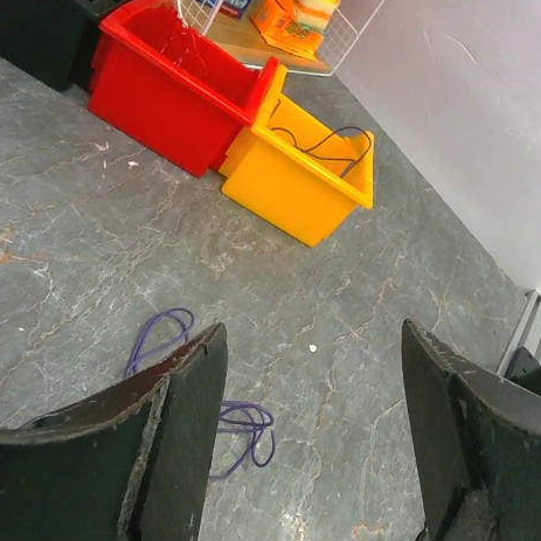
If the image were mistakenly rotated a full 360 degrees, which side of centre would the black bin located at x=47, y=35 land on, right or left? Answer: left
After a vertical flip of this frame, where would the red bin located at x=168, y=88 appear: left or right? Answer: left
